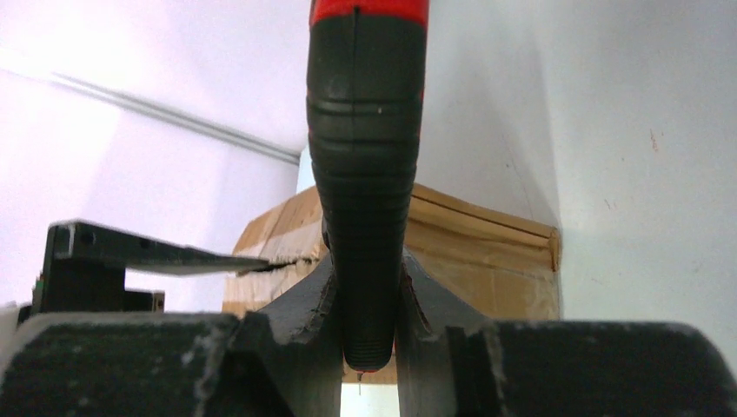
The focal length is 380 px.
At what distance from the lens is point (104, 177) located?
822 mm

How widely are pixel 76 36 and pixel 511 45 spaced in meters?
0.815

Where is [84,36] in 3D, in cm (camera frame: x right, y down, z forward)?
(-56.7, -34.0, 72.9)

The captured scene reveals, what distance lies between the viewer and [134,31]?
0.718 meters

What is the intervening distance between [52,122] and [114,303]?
813 millimetres

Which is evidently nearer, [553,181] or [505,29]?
[553,181]

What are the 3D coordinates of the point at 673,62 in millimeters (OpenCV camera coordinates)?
(236, -114, 289)

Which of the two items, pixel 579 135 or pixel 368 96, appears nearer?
pixel 368 96

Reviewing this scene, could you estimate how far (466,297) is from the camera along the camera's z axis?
0.267m

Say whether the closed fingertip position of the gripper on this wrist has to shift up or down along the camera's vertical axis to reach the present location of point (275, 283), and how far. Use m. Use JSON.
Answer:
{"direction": "down", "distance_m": 0.036}

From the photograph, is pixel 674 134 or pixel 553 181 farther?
pixel 553 181

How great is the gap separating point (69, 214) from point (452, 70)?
2.628 feet

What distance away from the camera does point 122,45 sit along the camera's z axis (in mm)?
749

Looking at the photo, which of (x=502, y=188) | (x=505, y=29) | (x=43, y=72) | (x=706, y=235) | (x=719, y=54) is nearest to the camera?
(x=706, y=235)

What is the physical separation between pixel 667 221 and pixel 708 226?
0.92 inches

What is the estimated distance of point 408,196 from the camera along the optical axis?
0.268 feet

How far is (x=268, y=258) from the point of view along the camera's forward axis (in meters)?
0.283

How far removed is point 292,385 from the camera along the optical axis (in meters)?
0.058

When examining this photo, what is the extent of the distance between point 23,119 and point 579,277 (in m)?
1.045

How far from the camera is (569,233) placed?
1.064ft

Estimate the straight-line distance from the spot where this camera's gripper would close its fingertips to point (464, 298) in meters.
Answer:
0.142

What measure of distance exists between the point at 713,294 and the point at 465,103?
33.6 cm

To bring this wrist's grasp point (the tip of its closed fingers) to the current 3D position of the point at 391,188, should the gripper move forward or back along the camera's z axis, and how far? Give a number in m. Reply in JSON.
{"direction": "back", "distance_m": 0.072}

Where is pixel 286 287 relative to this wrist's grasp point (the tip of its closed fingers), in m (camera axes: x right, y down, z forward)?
(-0.057, 0.036, 0.103)

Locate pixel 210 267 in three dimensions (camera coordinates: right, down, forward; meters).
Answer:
(-0.112, 0.041, 0.260)

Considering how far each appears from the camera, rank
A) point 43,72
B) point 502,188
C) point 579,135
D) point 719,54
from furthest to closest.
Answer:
point 43,72 → point 502,188 → point 579,135 → point 719,54

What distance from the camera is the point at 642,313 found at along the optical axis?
263mm
